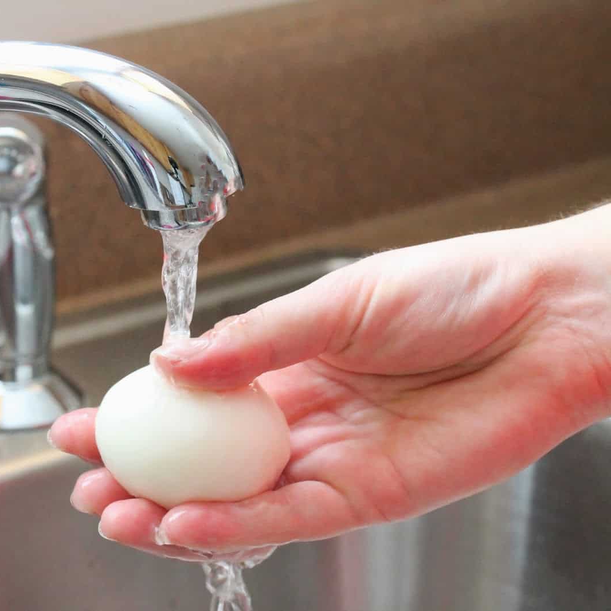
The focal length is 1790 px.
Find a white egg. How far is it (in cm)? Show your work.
Position in the image: (191, 439)
Opposite edges: (96, 427), (288, 454)
Span in pixels = √((288 - 96)² + (454 - 427)²) = 194 px
Real span ≈ 5.5 cm
Distance from the camera = focal length × real span / span in pixels = 1790 × 5.5 / 194 = 50.7 cm
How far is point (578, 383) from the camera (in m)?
0.54
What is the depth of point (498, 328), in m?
0.54
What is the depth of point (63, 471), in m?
0.62
